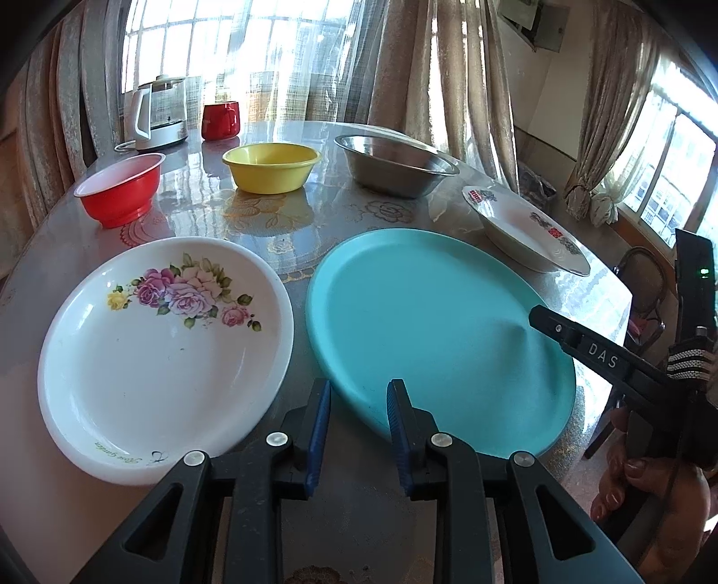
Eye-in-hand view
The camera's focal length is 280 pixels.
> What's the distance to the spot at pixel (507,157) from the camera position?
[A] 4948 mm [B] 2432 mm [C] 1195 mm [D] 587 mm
[C]
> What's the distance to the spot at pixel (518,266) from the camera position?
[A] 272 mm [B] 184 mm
[A]
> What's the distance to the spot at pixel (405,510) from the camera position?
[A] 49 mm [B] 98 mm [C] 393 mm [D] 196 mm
[B]
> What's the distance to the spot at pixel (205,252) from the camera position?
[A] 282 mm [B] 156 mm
[B]
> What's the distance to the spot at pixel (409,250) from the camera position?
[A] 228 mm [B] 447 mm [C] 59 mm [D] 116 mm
[A]
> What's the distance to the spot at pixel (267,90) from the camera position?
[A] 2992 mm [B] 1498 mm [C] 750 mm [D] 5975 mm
[C]
